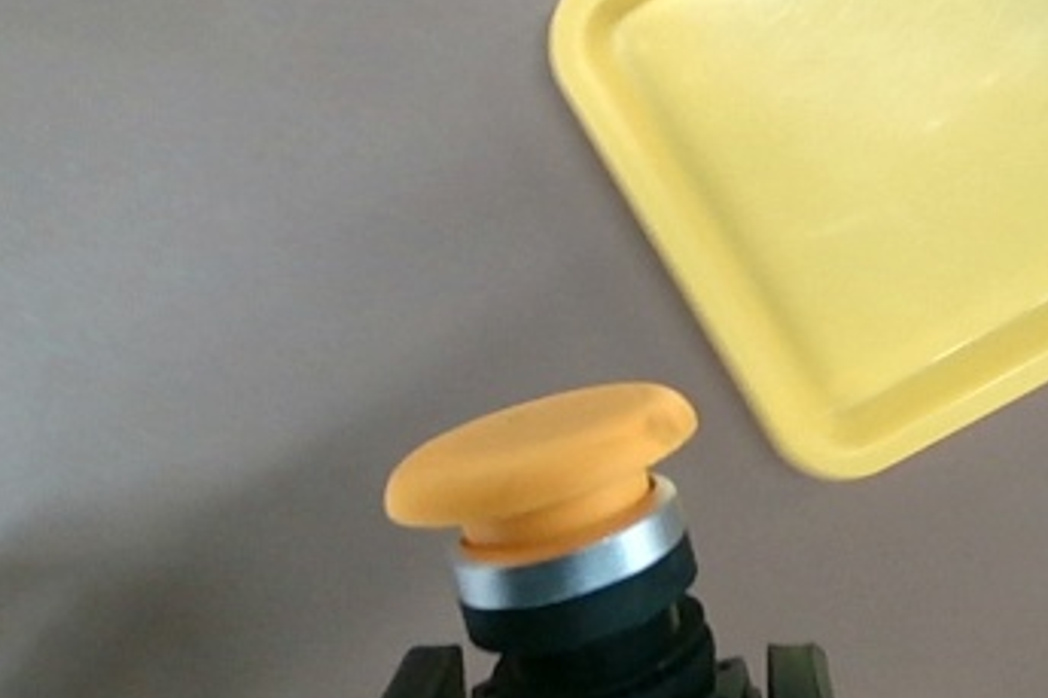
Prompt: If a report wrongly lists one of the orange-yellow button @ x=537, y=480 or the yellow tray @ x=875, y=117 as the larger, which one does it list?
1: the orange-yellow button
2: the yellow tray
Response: 1

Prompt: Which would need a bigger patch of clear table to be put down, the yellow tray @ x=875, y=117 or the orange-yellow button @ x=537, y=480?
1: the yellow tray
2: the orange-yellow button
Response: 1

